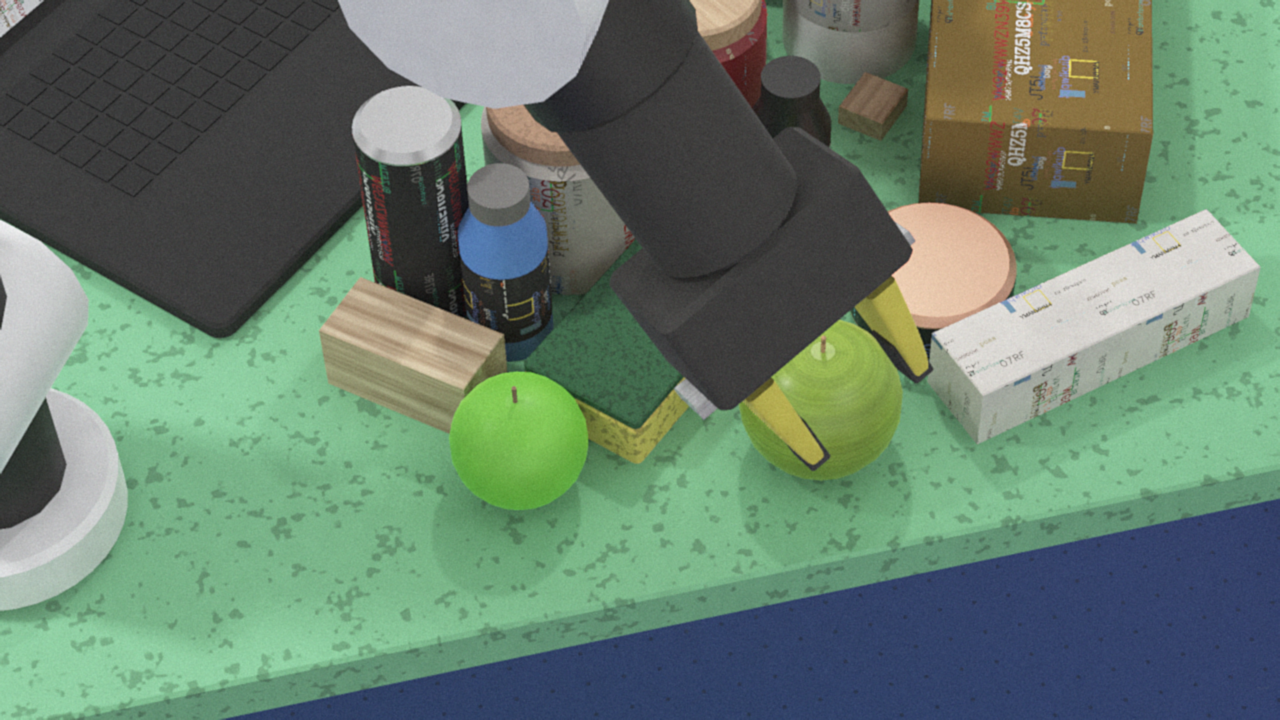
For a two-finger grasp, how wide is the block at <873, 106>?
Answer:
about 0.1 ft
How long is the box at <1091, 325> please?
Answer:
about 0.6 ft
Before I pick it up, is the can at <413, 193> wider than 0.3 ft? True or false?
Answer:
false
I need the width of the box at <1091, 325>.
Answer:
about 0.2 ft
